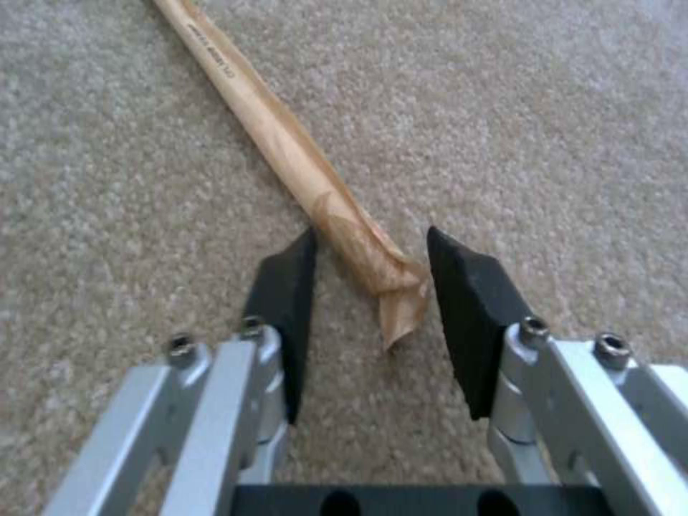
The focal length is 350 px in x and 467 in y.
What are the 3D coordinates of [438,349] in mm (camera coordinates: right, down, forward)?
(34, 25, 124)

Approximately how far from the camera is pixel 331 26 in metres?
0.208

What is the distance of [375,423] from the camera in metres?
0.112

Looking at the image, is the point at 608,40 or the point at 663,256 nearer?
the point at 663,256

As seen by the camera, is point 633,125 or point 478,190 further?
point 633,125

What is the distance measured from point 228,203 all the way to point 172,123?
43 mm

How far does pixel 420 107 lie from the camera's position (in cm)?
18.5

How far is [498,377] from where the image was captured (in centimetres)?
8.1

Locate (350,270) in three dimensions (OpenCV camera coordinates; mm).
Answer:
(2, 4, 130)

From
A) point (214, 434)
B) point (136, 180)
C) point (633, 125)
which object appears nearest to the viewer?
point (214, 434)

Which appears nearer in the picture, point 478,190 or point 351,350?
point 351,350

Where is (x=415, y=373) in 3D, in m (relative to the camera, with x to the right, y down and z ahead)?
(0.025, 0.030, 0.120)

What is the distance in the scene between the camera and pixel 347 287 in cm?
12.9

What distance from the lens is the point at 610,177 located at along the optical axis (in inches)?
7.22

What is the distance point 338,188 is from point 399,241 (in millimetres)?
32

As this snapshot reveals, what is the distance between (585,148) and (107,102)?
24.3 cm

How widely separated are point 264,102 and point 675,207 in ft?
0.696

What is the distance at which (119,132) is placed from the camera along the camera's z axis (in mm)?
146

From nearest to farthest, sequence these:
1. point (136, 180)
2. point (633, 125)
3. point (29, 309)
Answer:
point (29, 309), point (136, 180), point (633, 125)

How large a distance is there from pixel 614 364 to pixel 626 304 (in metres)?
0.098

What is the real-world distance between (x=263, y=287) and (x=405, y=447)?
0.060m

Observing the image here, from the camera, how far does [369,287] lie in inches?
4.83

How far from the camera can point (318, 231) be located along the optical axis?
0.134m
